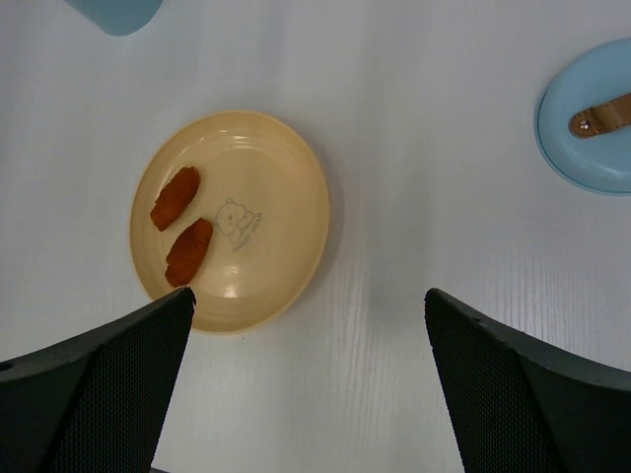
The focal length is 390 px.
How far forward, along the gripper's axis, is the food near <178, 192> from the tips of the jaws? The food near <178, 192>: 18.6 centimetres.
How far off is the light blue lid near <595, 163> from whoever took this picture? 26.1 centimetres.
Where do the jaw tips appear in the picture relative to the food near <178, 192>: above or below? In the picture, the jaw tips are below the food near <178, 192>.
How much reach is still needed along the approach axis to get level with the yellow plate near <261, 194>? About 17.6 centimetres.
